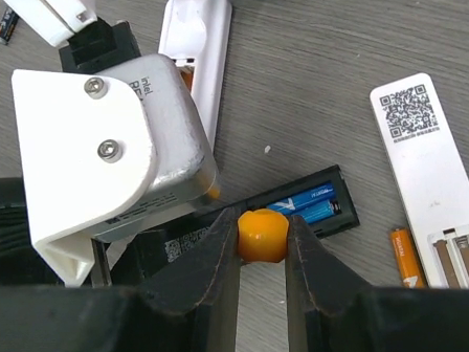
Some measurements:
Question: Any idea how wide the QR code seen at (409, 112) is? Reply in plain English.
Answer: Approximately 2.5 cm.

Question: Please report the distance between the lens and the orange battery seen at (400, 236). Reply in plain English.
Answer: I'd estimate 22.8 cm.

